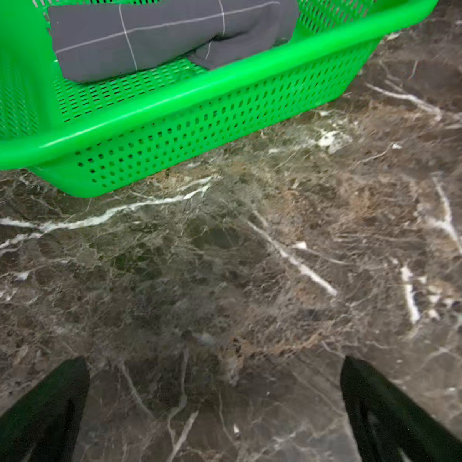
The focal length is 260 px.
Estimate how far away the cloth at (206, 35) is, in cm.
26.9
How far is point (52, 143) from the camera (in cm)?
14.5
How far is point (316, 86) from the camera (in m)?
0.24
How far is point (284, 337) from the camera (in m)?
0.18
